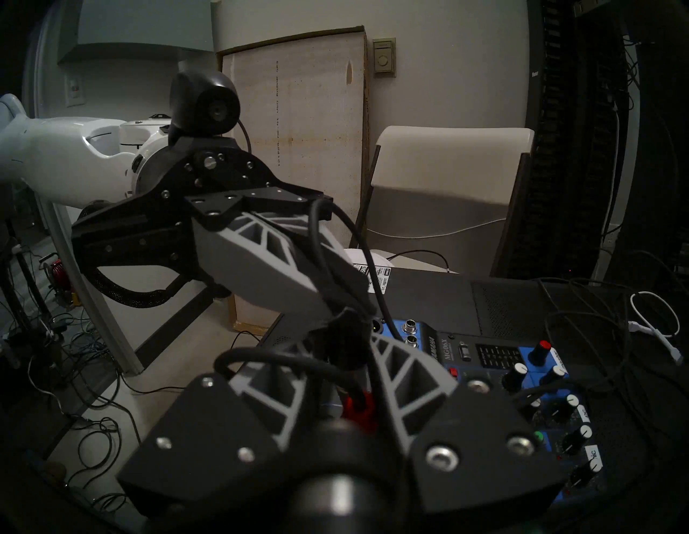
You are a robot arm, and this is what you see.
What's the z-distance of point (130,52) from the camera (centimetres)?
Looks like 69.2cm.
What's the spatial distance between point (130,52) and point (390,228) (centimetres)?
approx 122.3cm
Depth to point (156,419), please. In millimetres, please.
Somewhere near 803mm.
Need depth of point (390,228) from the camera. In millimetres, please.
Somewhere near 1164mm.
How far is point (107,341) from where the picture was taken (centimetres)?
Estimated at 89.4cm.
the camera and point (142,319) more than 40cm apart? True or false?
true
